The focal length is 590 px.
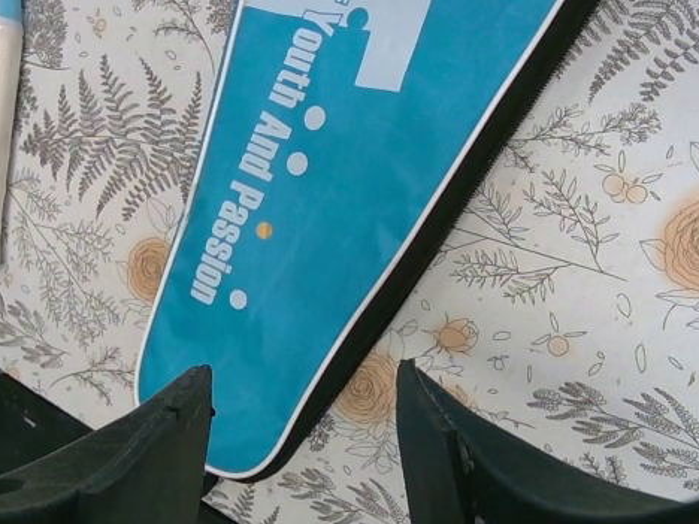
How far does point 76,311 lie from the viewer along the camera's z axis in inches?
14.50

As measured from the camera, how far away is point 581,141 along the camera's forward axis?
0.918ft

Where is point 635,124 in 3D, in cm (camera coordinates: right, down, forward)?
(12.6, -6.0, 27.3)

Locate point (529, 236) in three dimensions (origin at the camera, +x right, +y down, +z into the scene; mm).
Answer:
(84, -12, 285)

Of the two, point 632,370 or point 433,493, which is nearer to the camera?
point 433,493

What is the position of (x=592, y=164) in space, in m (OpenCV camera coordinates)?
(0.110, -0.044, 0.278)

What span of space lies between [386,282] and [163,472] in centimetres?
19.8

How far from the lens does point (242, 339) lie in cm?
30.7

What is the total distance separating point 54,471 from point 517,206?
9.77 inches

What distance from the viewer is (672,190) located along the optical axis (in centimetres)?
26.7

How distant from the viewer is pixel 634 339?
269 millimetres

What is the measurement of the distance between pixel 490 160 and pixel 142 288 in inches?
8.45

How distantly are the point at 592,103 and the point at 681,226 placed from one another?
0.067 meters

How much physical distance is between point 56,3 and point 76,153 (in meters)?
0.100

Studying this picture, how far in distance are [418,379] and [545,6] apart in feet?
0.674

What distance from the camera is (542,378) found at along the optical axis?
11.03 inches

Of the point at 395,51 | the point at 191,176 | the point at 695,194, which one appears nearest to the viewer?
the point at 695,194

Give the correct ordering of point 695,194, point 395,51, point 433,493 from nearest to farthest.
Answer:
point 433,493, point 695,194, point 395,51

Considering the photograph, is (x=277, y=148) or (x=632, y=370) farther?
(x=277, y=148)

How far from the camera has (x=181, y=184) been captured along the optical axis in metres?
0.346

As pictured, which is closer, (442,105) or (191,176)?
(442,105)

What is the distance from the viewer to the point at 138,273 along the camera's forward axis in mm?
354

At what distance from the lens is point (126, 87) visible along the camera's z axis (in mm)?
361
